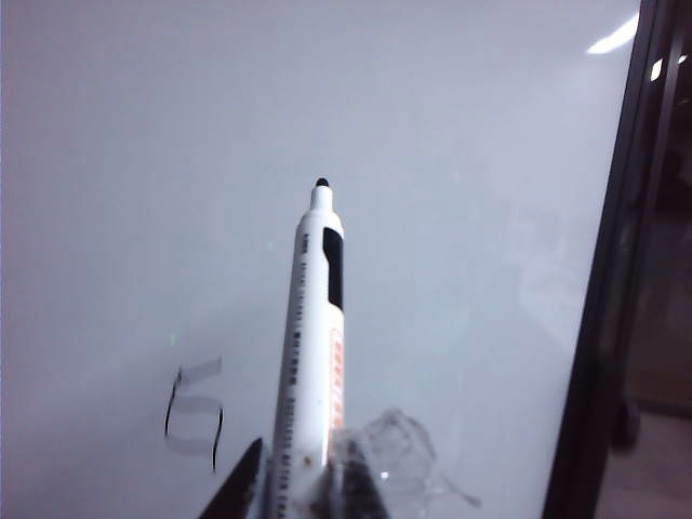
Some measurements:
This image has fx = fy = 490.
(1) is the point at [442, 287] more distant from the lens than the marker pen at [311, 346]
Solution: Yep.
(2) The point at [127, 371] vs the point at [406, 124]: is the first one farther from the camera?
Solution: Yep.
(3) Estimate depth: the point at [29, 371].
Solution: 50.4 cm.
(4) From the camera's point of view, is the point at [101, 318] or the point at [448, 270] farther away?
Solution: The point at [101, 318].
(5) In this picture, how far from the camera is the point at [623, 311]?
Solution: 38.7 cm.
(6) Estimate how far the point at [623, 311] lies from the marker pen at [311, 346] in the physical scene.
Solution: 35.0 cm.
